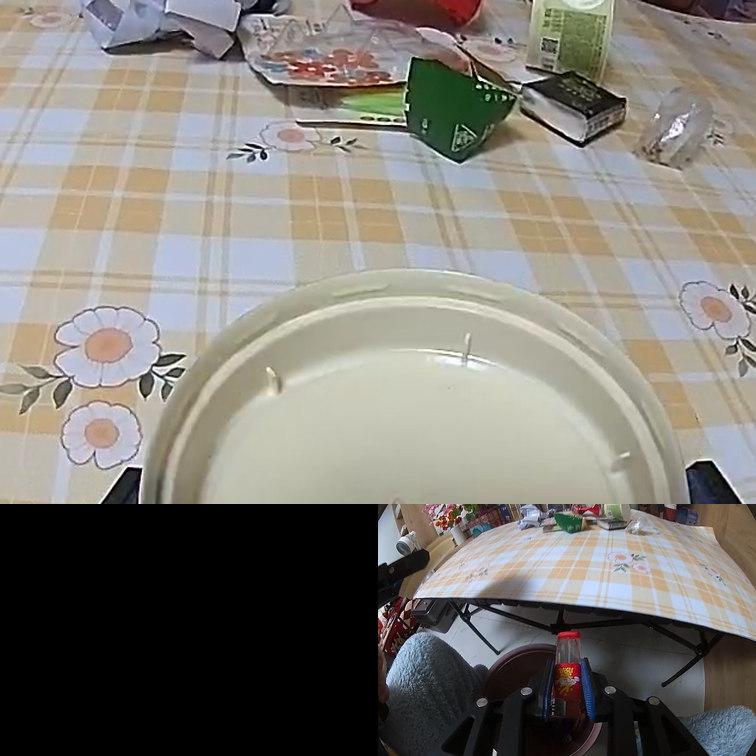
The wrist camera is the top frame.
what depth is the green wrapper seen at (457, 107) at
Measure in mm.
364
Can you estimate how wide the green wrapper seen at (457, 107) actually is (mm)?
48
